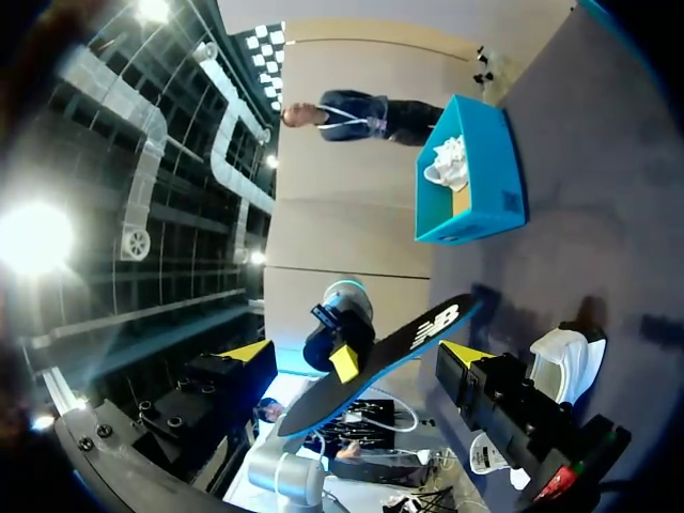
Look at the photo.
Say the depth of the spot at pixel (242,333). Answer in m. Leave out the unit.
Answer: 5.50
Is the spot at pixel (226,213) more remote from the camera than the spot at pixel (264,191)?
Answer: No.
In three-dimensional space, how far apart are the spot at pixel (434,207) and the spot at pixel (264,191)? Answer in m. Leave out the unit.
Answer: 5.95
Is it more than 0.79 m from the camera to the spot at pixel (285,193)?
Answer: Yes.
